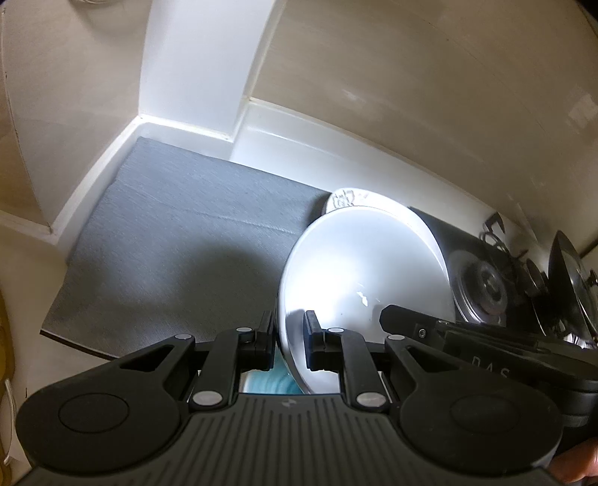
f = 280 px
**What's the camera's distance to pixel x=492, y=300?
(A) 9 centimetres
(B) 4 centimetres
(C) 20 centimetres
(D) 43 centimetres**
D

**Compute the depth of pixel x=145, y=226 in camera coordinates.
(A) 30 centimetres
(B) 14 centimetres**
A

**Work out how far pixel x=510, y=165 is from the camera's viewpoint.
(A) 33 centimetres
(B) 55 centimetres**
B

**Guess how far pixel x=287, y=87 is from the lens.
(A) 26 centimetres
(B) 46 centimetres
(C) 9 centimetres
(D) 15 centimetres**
B

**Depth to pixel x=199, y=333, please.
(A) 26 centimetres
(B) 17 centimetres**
A

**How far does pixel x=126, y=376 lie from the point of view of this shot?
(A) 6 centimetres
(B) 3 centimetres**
A

